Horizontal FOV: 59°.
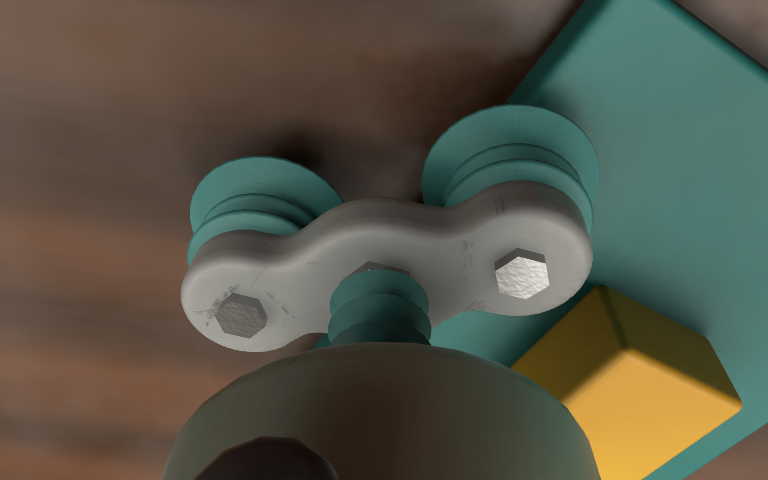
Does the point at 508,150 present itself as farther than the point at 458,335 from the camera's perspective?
No

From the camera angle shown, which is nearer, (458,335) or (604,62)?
(604,62)

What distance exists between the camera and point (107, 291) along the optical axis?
16.7 centimetres

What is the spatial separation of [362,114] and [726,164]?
0.241ft

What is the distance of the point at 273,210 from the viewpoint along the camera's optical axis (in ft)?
0.408

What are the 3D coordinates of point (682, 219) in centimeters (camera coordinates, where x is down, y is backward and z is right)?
(-0.4, -14.4, 6.3)

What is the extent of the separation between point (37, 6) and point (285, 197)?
2.24 inches

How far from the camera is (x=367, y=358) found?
0.219ft

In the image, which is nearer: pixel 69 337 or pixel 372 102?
pixel 372 102

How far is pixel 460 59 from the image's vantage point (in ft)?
0.433

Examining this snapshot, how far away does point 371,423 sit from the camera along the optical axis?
0.061 meters

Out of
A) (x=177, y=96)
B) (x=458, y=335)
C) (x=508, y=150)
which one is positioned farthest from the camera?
(x=458, y=335)

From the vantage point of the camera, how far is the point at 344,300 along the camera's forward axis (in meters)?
0.107

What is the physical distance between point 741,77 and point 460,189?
5.8 centimetres

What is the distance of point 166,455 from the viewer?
208 mm

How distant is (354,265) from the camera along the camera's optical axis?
4.33 inches

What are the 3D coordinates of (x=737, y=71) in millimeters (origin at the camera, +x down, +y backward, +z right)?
(-31, -124, 64)

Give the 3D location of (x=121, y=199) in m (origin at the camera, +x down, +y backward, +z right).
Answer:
(-0.009, -0.151, -0.058)

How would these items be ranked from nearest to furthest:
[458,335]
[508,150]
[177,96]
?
[508,150], [177,96], [458,335]

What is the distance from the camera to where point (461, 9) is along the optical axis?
12.6 cm

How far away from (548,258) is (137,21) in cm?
8.6

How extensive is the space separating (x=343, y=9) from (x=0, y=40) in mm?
65

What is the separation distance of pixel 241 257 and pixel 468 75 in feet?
0.189
